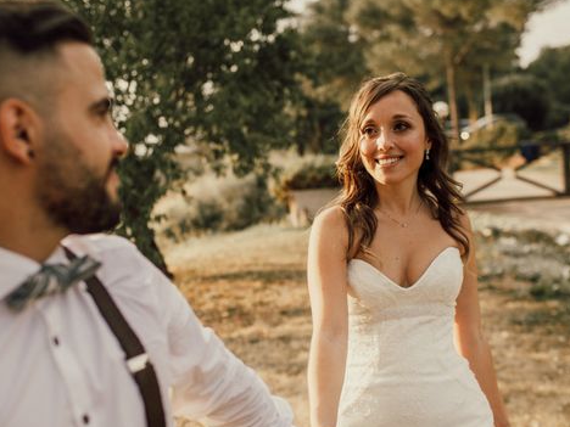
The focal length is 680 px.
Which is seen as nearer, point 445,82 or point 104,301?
point 104,301

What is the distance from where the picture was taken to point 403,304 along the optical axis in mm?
2866

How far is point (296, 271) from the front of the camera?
40.4 feet

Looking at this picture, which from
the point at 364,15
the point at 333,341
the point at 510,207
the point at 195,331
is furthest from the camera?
the point at 364,15

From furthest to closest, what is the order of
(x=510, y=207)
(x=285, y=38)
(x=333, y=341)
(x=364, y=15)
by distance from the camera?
(x=364, y=15) > (x=510, y=207) > (x=285, y=38) > (x=333, y=341)

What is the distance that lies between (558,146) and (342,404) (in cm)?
1380

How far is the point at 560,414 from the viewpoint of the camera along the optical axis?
5866mm

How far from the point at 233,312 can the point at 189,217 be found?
30.3ft

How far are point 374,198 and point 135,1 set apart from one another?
8.62 metres

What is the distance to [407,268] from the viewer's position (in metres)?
2.93

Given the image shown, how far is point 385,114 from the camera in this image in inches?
117

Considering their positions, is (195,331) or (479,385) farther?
(479,385)

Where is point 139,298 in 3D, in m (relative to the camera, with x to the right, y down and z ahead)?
(-0.34, 0.20, 1.57)

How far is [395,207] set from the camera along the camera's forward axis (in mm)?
3080

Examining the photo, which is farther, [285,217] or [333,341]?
[285,217]

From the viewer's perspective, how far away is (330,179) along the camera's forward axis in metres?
17.9

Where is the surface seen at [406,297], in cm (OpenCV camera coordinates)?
(51, 35, 285)

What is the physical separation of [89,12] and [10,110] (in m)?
9.75

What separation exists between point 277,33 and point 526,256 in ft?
18.8

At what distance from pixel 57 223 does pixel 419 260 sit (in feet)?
6.07

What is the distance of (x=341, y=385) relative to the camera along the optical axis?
270 centimetres

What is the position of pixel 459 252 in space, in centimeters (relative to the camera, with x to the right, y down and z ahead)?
(78, 17, 304)

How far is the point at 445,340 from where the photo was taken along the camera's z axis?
2.91 m
